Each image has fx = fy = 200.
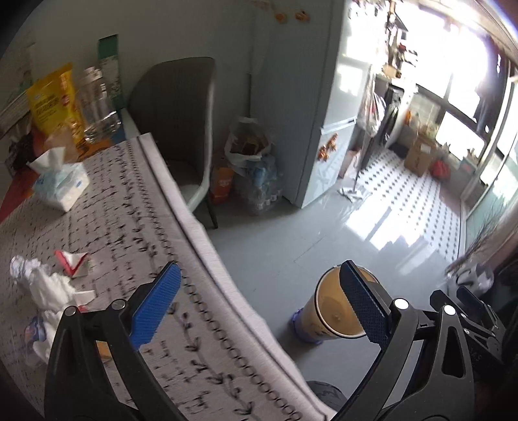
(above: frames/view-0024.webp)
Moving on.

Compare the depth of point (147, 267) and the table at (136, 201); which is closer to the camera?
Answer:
point (147, 267)
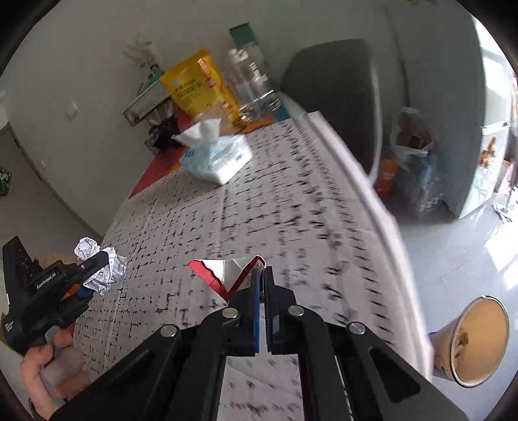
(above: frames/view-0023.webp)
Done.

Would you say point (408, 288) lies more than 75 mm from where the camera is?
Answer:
yes
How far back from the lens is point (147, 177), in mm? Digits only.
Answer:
658
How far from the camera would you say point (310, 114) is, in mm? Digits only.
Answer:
420
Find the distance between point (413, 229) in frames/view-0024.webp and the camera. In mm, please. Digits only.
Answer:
1244
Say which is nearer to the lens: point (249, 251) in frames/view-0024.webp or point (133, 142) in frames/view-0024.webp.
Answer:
point (133, 142) in frames/view-0024.webp
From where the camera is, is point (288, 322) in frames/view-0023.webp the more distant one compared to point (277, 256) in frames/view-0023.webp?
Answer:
no
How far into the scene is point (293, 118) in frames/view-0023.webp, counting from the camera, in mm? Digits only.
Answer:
436
